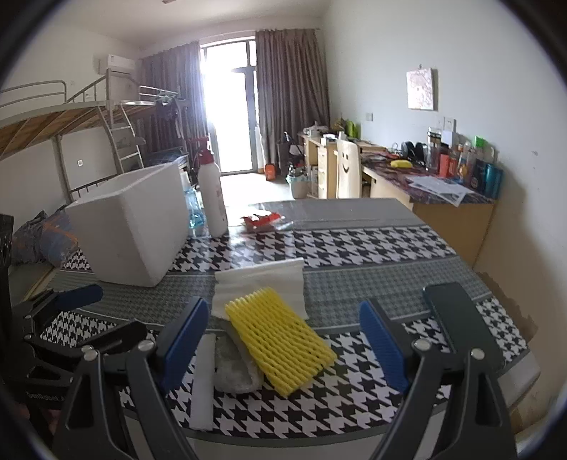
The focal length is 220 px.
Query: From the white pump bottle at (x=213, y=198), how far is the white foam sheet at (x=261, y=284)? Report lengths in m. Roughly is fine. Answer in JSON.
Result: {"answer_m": 0.20}
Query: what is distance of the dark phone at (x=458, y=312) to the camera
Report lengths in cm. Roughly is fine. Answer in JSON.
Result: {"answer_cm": 19}
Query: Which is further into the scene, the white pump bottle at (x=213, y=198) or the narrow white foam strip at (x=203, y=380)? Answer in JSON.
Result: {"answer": "white pump bottle"}
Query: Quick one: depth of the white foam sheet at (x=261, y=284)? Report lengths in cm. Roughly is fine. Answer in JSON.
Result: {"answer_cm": 25}
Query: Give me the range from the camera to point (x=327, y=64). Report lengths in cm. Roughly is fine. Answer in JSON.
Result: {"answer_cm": 268}
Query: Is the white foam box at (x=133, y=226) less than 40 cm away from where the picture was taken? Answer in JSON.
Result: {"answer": true}
